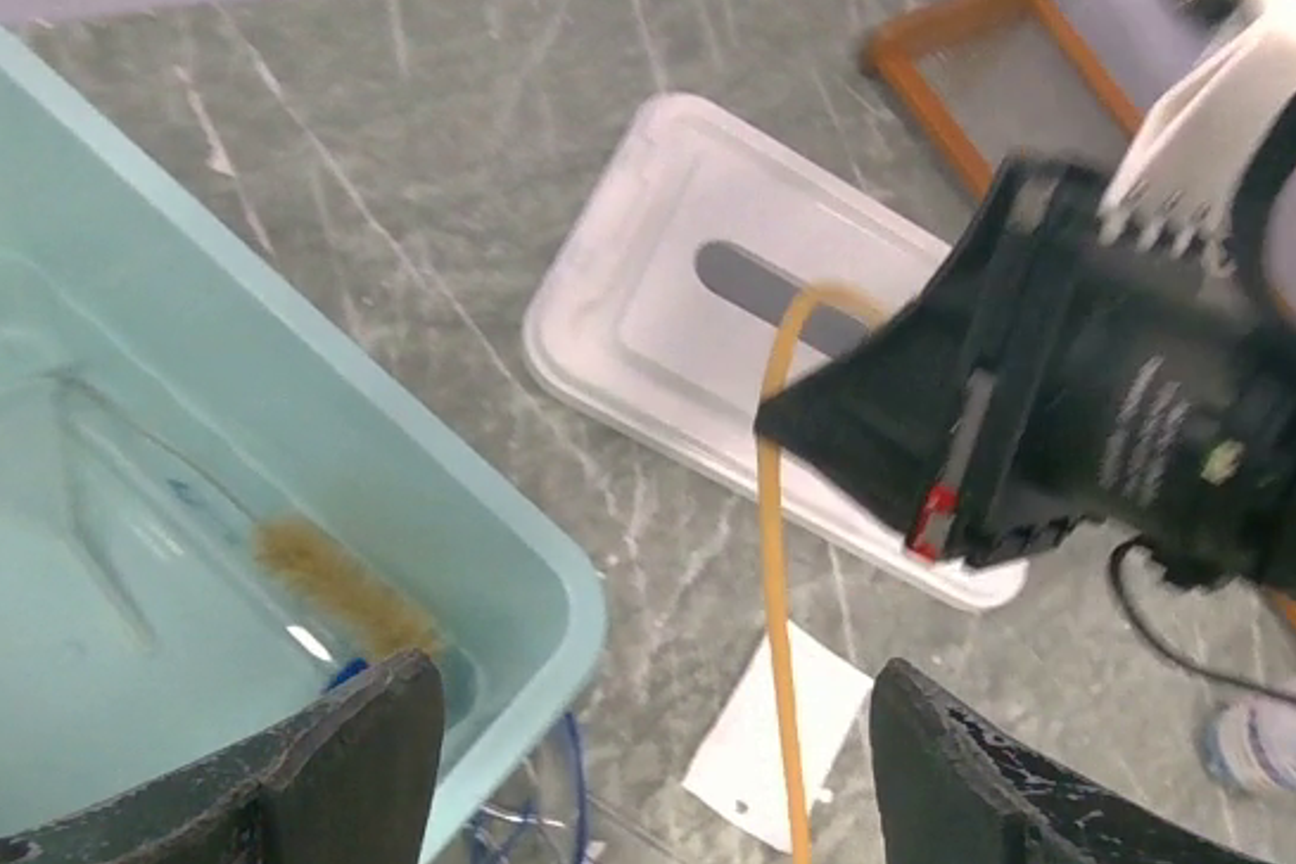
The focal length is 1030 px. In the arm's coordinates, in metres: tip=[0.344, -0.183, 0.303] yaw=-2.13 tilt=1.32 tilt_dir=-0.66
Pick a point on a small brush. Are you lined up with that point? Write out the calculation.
Small brush: pixel (338, 587)
Spot straight below the gripper: (477, 819)
Offset right in the picture ≈ -0.044 m
Offset up in the picture ≈ 0.094 m
Picture right, in the arm's axes = (cos(yaw), sin(yaw)) = (cos(-2.13), sin(-2.13)) = (-0.531, -0.848)
Picture up, in the arm's axes = (-sin(yaw), cos(yaw)) = (0.848, -0.531)
Move = offset right × picture right + offset up × picture up = -0.044 × (-0.531, -0.848) + 0.094 × (0.848, -0.531) = (0.103, -0.013) m
Goal = tip + move = (0.344, -0.183) + (0.103, -0.013) = (0.447, -0.196) m
Length of the move = √(0.103² + (-0.013)²) = 0.104 m
Lined up (within 0.02 m)? 0.104 ≥ 0.02, so no
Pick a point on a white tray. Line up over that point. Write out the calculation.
White tray: pixel (630, 331)
Spot straight below the gripper: (477, 819)
Offset right in the picture ≈ 0.073 m
Offset up in the picture ≈ 0.259 m
Picture right, in the arm's axes = (cos(yaw), sin(yaw)) = (cos(-2.13), sin(-2.13)) = (-0.531, -0.848)
Picture up, in the arm's axes = (-sin(yaw), cos(yaw)) = (0.848, -0.531)
Move = offset right × picture right + offset up × picture up = 0.073 × (-0.531, -0.848) + 0.259 × (0.848, -0.531) = (0.181, -0.199) m
Goal = tip + move = (0.344, -0.183) + (0.181, -0.199) = (0.525, -0.382) m
Length of the move = √(0.181² + (-0.199)²) = 0.269 m
Lined up to begin with (within 0.02 m)? 0.269 ≥ 0.02, so no
